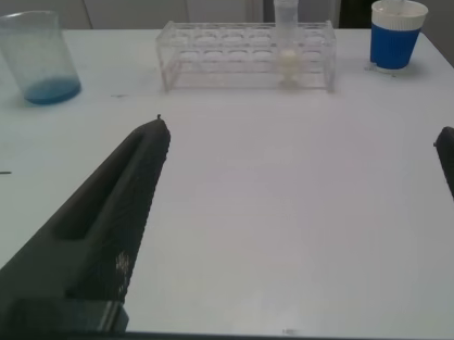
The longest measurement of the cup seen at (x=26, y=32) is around 12 cm.
